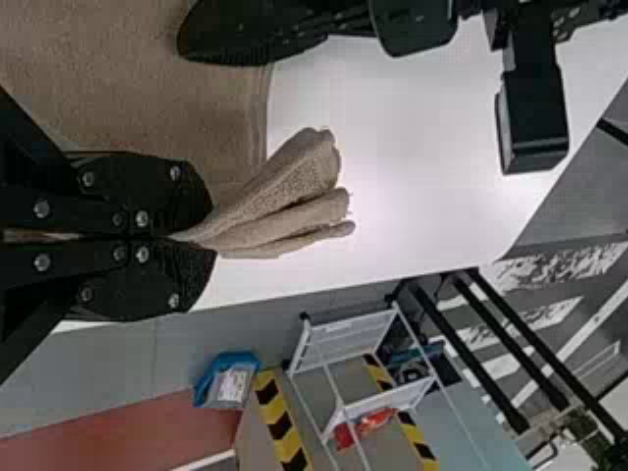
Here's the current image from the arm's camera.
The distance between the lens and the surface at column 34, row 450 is 192.5 centimetres.
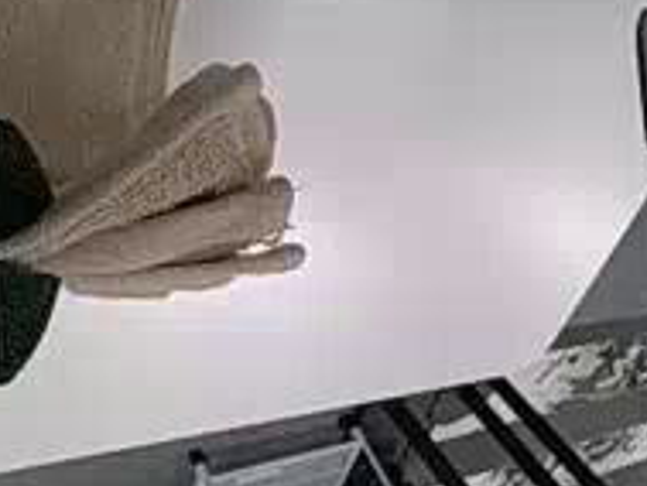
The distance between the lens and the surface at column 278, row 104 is 40.7 centimetres.
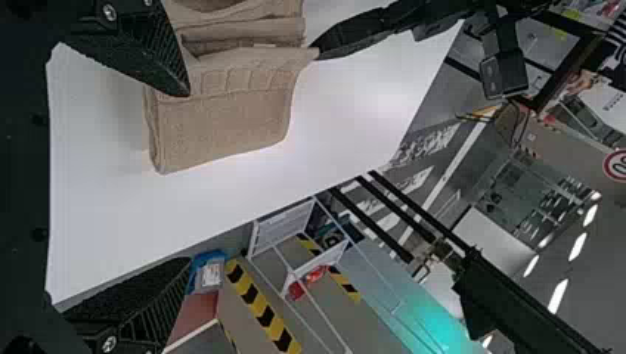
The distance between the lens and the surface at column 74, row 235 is 37.1 centimetres.
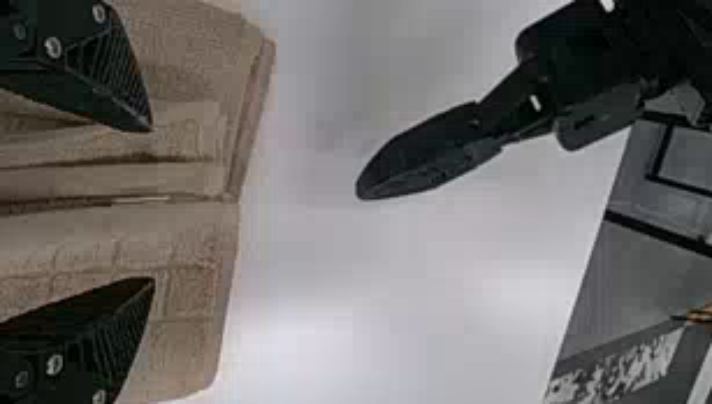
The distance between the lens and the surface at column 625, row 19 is 26.3 centimetres.
